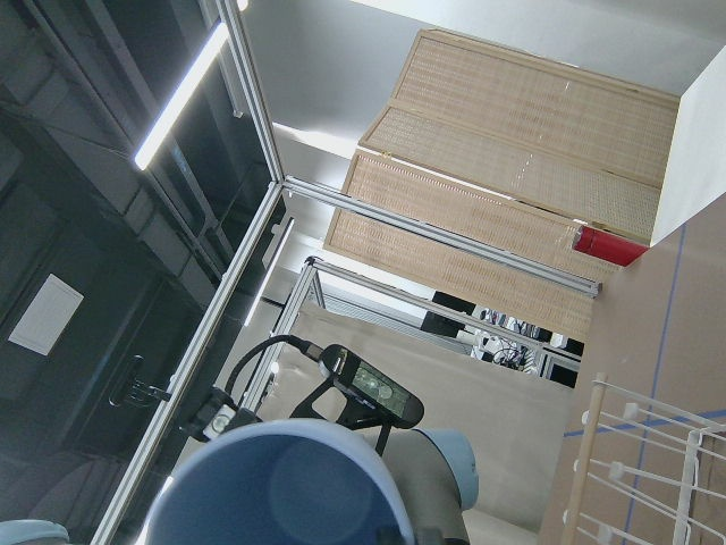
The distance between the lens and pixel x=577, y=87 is 224 cm.
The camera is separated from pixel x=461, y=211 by 187 cm.
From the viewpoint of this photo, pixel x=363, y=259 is 194 cm away.
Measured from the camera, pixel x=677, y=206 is 131 cm away.
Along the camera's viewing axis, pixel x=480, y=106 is 219 cm out.
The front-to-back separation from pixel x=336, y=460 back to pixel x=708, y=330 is 55 cm.
